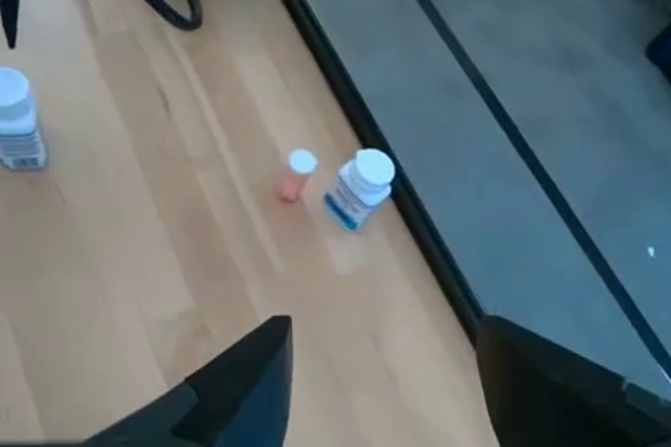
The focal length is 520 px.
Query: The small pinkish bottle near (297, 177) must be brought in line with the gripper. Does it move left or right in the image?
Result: Right.
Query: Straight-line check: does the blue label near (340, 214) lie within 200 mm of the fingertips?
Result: No.
